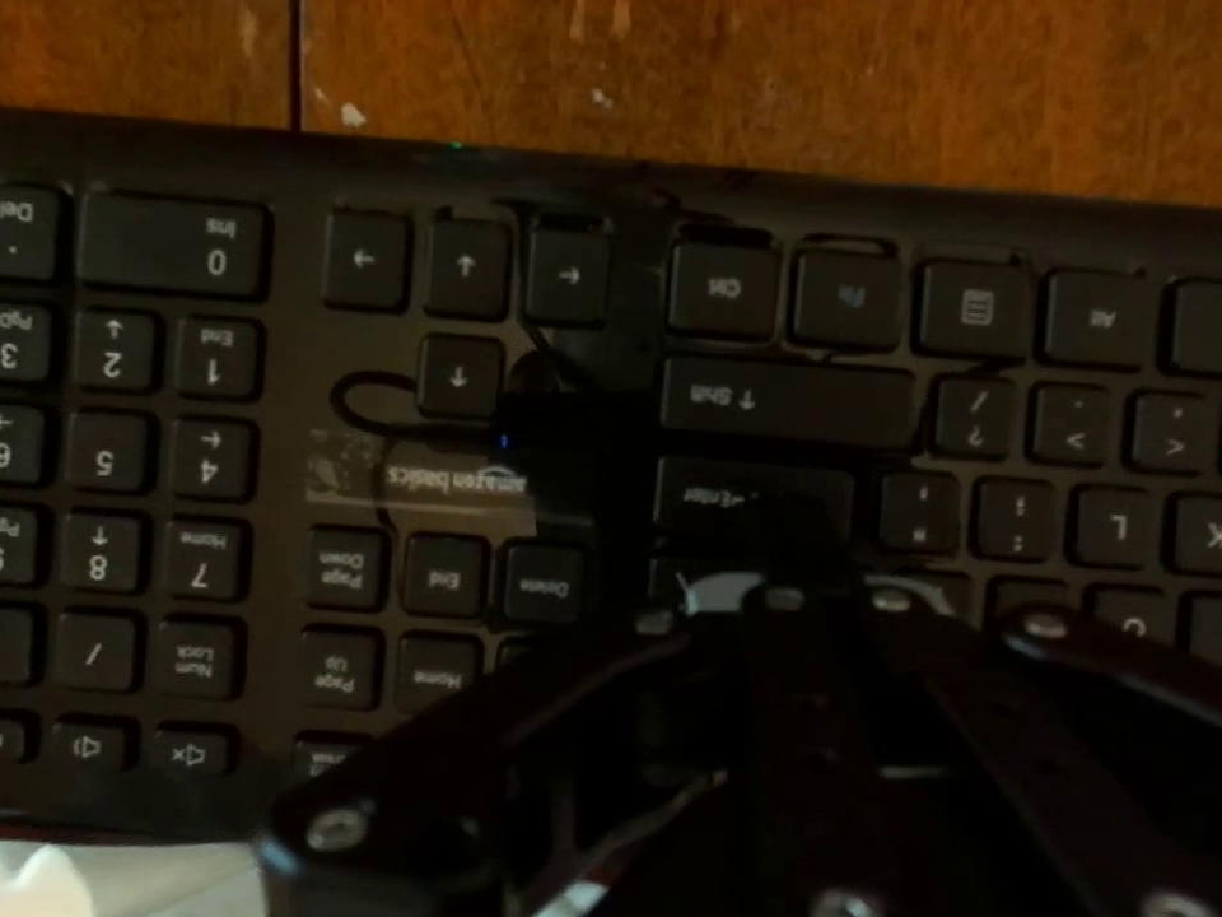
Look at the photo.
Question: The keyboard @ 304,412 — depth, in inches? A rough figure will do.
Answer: 7

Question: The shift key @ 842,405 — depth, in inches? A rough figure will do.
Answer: 7

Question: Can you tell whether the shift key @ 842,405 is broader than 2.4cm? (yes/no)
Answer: no

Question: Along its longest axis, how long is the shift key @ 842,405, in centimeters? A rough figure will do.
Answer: 5

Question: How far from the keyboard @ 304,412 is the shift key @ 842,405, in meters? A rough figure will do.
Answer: 0.10

